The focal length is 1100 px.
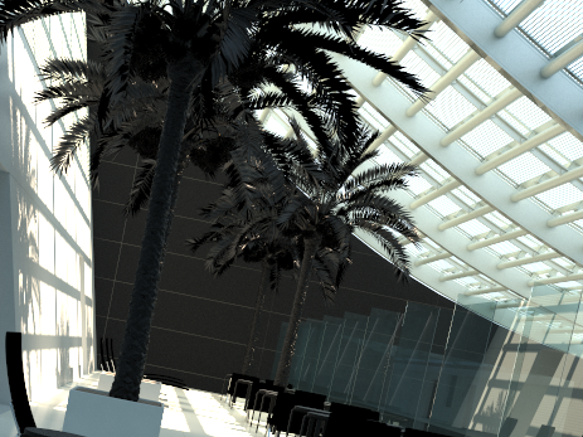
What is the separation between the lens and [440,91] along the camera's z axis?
73.4ft

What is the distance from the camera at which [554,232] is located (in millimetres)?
24861

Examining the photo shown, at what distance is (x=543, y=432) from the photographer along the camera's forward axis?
1158 centimetres

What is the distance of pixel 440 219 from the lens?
101 feet

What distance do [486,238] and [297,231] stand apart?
594 cm

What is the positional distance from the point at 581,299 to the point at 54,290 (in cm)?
1256

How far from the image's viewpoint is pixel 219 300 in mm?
36520

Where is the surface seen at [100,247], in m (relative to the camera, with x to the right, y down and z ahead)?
(-6.23, 0.87, 36.24)

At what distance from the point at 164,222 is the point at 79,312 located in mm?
17396

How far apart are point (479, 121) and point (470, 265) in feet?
30.5

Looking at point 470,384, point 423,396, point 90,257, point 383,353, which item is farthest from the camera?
point 90,257

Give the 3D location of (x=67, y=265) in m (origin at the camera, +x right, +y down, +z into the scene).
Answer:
(-5.10, 0.99, 25.17)

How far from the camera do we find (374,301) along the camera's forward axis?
37110mm

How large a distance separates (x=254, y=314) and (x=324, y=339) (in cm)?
802

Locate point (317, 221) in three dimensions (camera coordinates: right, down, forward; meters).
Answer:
(0.58, 0.08, 25.29)

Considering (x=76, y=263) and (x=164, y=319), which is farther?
(x=164, y=319)

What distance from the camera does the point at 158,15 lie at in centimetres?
1151

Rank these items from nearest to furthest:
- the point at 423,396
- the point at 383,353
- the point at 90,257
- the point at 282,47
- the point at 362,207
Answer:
the point at 282,47 → the point at 423,396 → the point at 383,353 → the point at 362,207 → the point at 90,257

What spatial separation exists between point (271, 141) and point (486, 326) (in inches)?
192

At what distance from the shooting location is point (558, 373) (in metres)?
11.7

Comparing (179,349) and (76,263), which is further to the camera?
(179,349)

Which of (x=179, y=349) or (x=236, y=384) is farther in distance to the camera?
(x=179, y=349)

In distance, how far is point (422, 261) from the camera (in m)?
35.8
